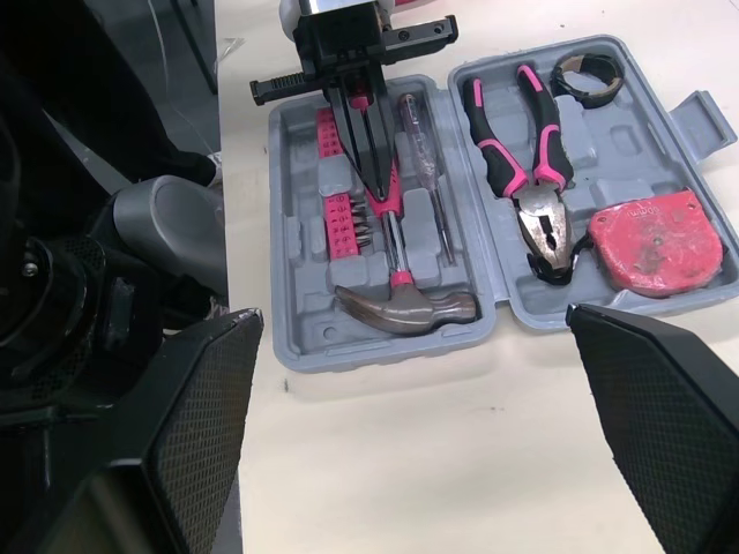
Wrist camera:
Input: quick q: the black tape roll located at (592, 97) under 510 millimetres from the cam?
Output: Yes.
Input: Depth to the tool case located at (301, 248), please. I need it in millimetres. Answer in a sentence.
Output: The range from the camera to the tool case located at (301, 248) is 276 millimetres.
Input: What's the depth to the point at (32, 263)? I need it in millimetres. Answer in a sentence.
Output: The depth of the point at (32, 263) is 265 millimetres.
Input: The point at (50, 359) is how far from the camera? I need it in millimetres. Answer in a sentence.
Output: Looking through the camera, the point at (50, 359) is about 275 millimetres away.
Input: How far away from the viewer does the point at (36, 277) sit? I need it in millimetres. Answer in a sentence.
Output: The distance from the camera to the point at (36, 277) comes out to 264 millimetres.
